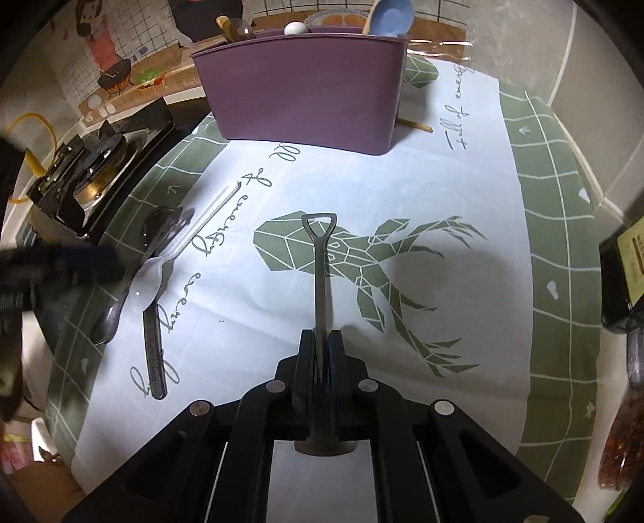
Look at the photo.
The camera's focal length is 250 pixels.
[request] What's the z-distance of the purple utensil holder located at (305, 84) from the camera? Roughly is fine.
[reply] ~15 cm
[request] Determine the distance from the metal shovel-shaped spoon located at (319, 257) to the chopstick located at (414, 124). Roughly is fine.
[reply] ~19 cm
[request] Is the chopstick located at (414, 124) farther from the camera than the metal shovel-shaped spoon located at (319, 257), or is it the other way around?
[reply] the chopstick
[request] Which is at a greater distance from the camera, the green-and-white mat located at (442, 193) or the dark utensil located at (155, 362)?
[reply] the green-and-white mat
